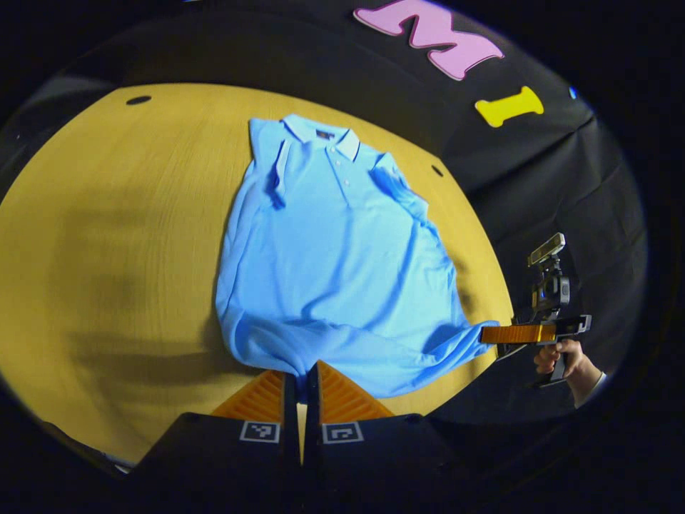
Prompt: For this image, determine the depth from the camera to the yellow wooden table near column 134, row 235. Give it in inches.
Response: 5.8 inches from the camera.

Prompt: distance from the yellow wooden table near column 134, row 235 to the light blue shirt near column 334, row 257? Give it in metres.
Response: It comes to 0.211 metres.

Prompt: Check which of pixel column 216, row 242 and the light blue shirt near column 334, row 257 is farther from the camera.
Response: I think the light blue shirt near column 334, row 257.

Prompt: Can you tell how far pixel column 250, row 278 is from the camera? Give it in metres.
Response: 0.192 metres from the camera.

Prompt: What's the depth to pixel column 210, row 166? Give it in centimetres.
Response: Close to 22.8 centimetres.

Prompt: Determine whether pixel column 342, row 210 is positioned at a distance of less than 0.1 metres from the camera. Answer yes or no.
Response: no

